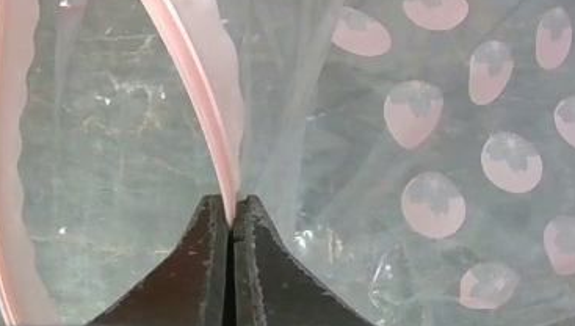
Work out how far the spot at pixel (99, 68) is from the camera's viewpoint. ~37.6 centimeters
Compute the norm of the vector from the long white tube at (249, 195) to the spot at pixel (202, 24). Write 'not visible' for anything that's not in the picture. not visible
Estimate the distance from the camera to the spot at pixel (157, 144). ~36.2 centimeters
Tell me the distance between the camera and the bag at (519, 68). Write 'not visible' for anything that's not in the picture. ~35.7 centimeters
